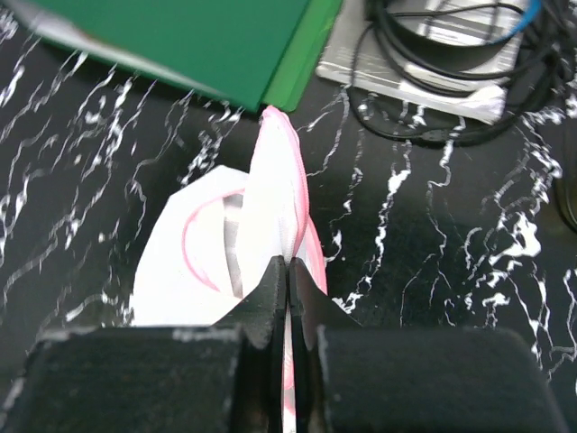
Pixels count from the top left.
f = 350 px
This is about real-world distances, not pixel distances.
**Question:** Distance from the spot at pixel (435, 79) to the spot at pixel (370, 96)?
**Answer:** about 6.4 centimeters

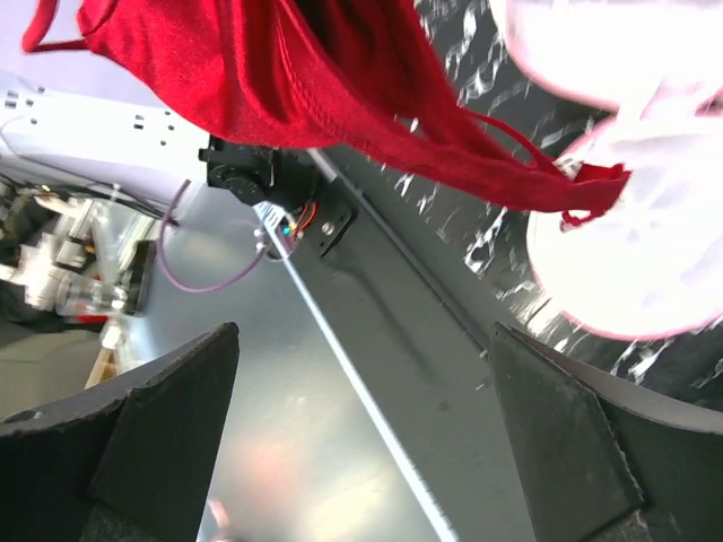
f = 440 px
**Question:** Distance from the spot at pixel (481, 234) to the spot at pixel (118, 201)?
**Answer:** about 64.8 centimeters

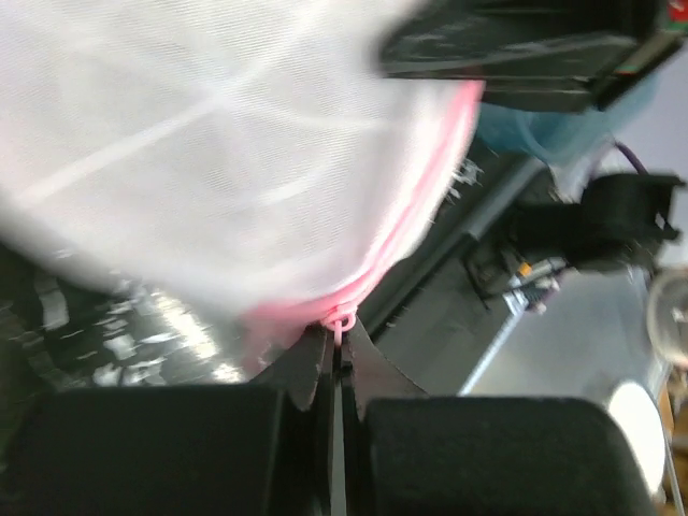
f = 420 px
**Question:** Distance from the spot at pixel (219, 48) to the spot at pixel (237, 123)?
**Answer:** about 2.6 centimeters

